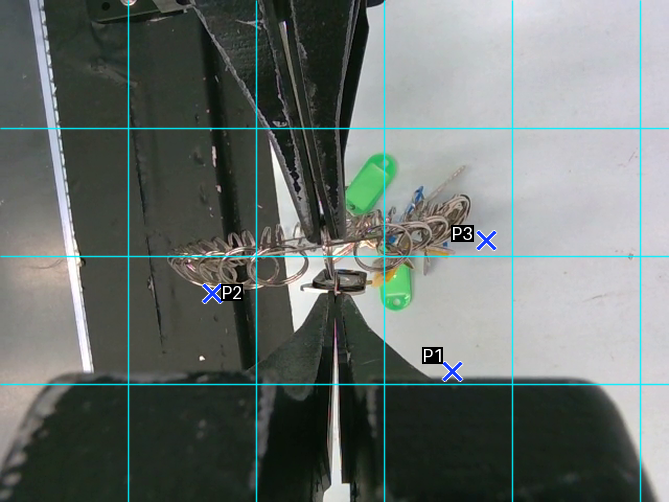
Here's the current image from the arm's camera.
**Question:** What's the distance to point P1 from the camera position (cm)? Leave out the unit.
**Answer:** 30.2

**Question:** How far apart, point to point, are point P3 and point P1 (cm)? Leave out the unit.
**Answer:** 10.0

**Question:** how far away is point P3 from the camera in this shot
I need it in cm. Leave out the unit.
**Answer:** 29.6

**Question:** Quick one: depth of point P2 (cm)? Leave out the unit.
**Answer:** 31.2

